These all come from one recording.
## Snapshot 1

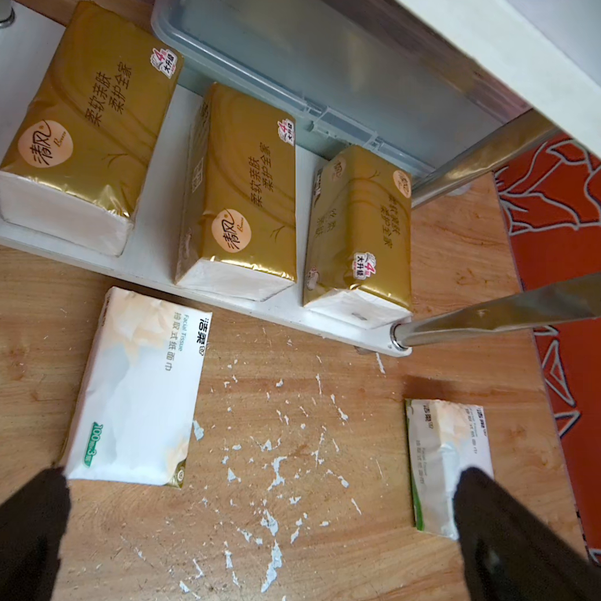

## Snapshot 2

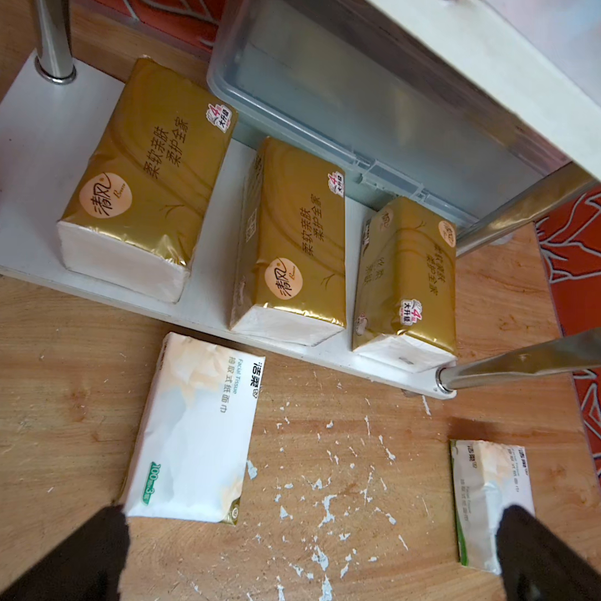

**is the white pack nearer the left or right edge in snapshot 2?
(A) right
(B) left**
(B) left

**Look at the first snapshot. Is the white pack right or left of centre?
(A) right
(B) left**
(B) left

